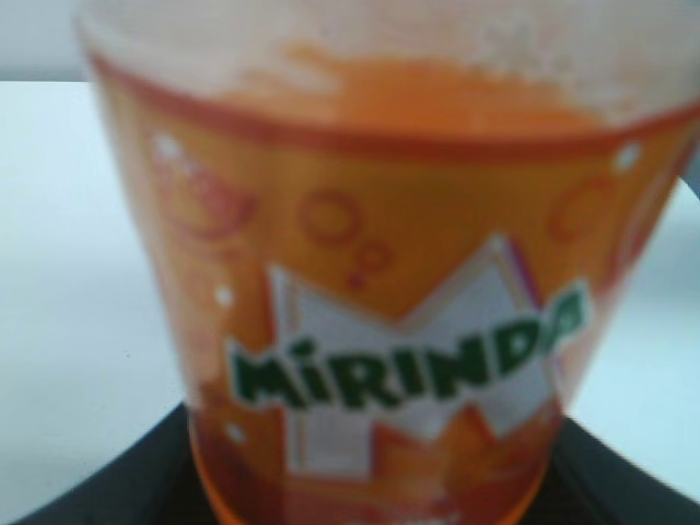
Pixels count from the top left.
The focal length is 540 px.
[INFO] the point at (132, 293) z distance from camera (centimeters): 24.0
[INFO] the point at (31, 428) compared to the point at (53, 222), nearer: point at (31, 428)
[INFO] the point at (101, 329) depth (from camera) (centimeters): 22.6
[INFO] lens-to-point at (115, 346) distance (centimeters): 22.1
